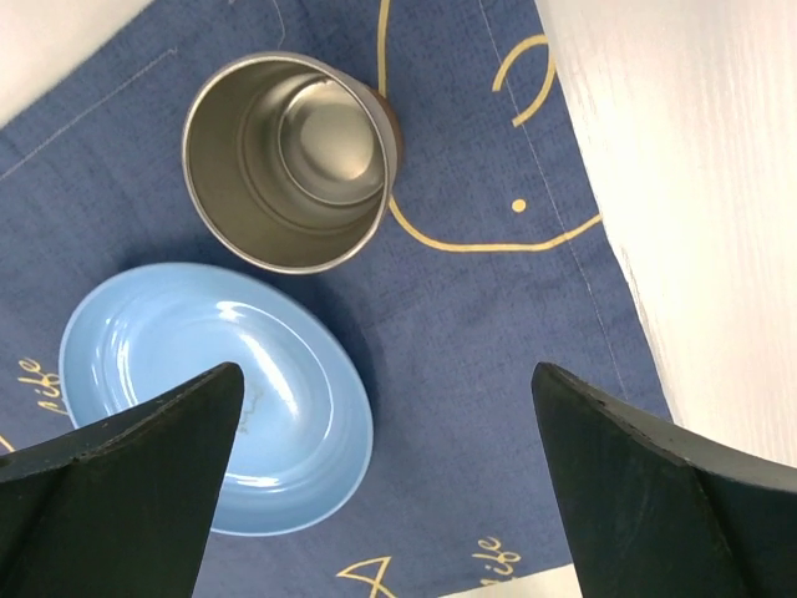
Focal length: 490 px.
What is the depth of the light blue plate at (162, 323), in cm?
29.0
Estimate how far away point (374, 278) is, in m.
0.273
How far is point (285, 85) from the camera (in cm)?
21.0
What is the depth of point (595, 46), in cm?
21.6
